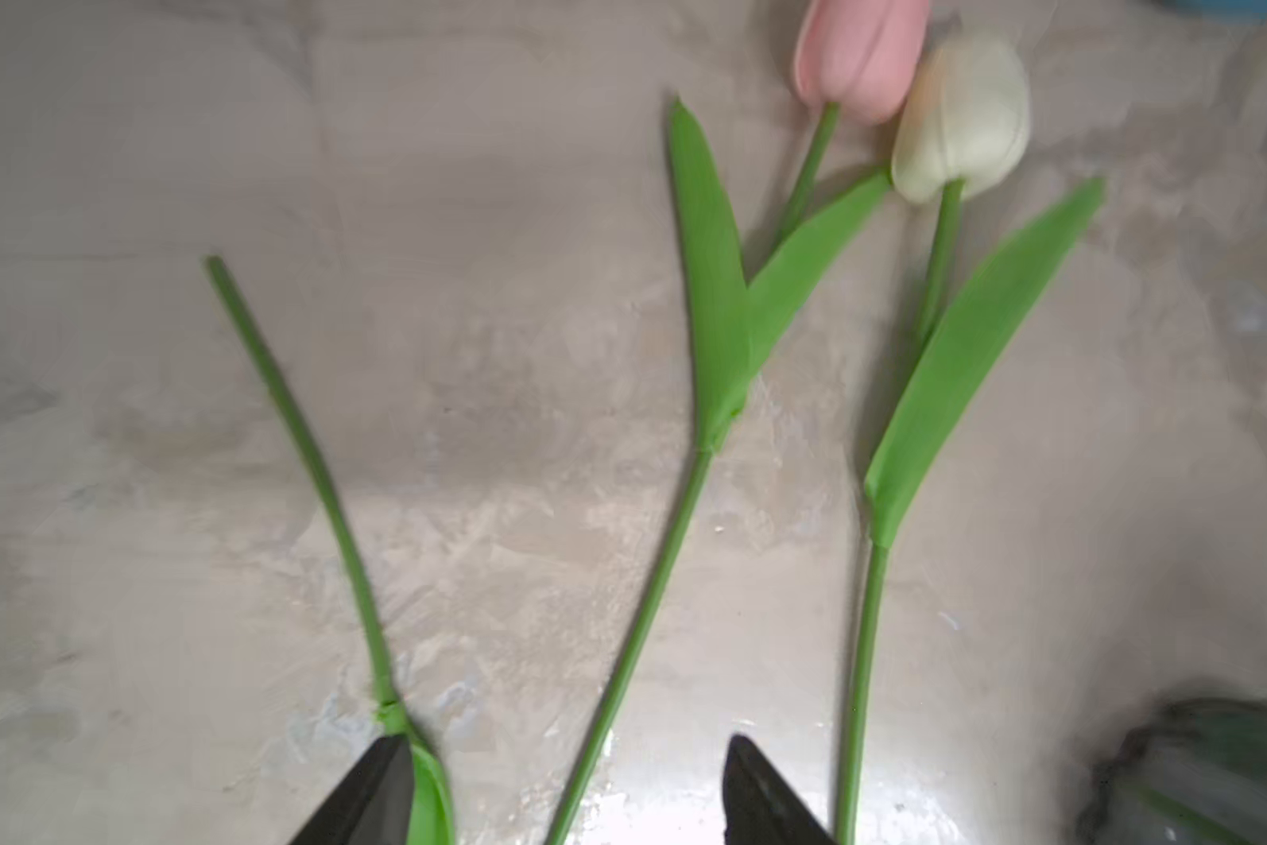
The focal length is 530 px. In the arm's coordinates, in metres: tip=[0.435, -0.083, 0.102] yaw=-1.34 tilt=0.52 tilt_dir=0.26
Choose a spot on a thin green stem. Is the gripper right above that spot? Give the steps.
Thin green stem: at (620, 680)
Where the gripper would land: (561, 637)
Gap right in the picture ≈ 0.020 m
Gap up in the picture ≈ -0.013 m
Picture right, in the arm's axes = (cos(yaw), sin(yaw)) = (cos(-1.34), sin(-1.34)) = (0.229, -0.973)
Picture up, in the arm's axes = (-sin(yaw), cos(yaw)) = (0.973, 0.229)
Move = gap right × picture right + gap up × picture up = 0.020 × (0.229, -0.973) + (-0.013) × (0.973, 0.229) = (-0.008, -0.022) m
New position = tip + move = (0.435, -0.083) + (-0.008, -0.022) = (0.427, -0.105) m
Length of the move = √((-0.008)² + (-0.022)²) = 0.023 m
Lined up (within 0.02 m)? 0.023 ≥ 0.02, so no
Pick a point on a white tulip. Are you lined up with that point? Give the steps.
White tulip: at (965, 124)
Where the gripper would land: (561, 637)
Gap right in the picture ≈ 0.119 m
Gap up in the picture ≈ 0.145 m
Picture right, in the arm's axes = (cos(yaw), sin(yaw)) = (cos(-1.34), sin(-1.34)) = (0.229, -0.973)
Picture up, in the arm's axes = (-sin(yaw), cos(yaw)) = (0.973, 0.229)
Move = gap right × picture right + gap up × picture up = 0.119 × (0.229, -0.973) + 0.145 × (0.973, 0.229) = (0.168, -0.083) m
New position = tip + move = (0.435, -0.083) + (0.168, -0.083) = (0.603, -0.166) m
Length of the move = √(0.168² + (-0.083)²) = 0.187 m
Lined up (within 0.02 m)? 0.187 ≥ 0.02, so no
